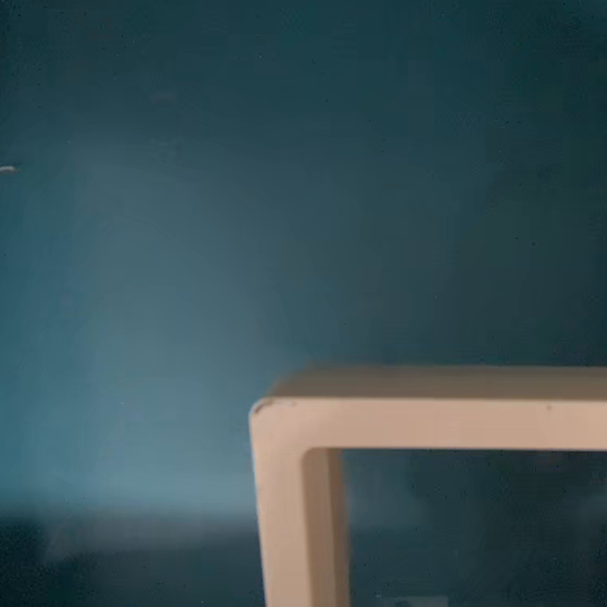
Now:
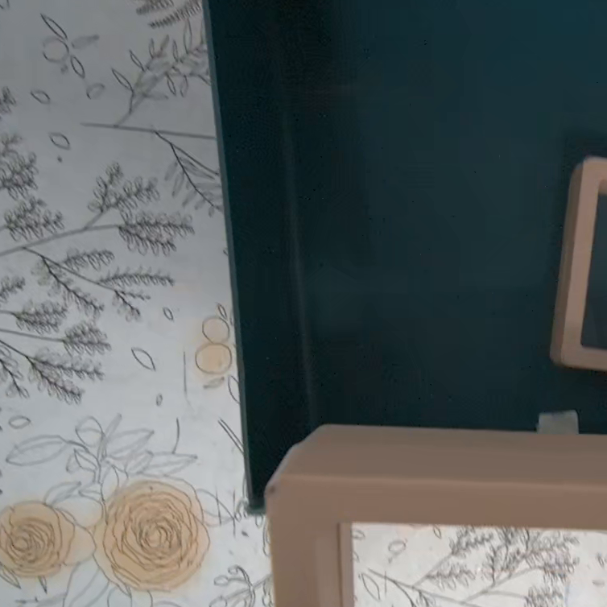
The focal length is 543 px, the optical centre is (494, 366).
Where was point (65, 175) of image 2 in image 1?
out of view
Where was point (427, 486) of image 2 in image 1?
moved
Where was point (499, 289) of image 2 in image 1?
hidden
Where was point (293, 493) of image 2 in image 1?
moved
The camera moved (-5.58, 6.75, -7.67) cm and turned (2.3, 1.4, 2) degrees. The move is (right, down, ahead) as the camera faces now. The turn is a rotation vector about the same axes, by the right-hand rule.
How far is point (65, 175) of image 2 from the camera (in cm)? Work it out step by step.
Match in image 1: out of view, so can't triangulate
Depth by eye: about 19.3 cm
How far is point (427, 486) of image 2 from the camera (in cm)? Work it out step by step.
Match in image 1: it moved, so can't triangulate
Depth by eye: about 7.5 cm
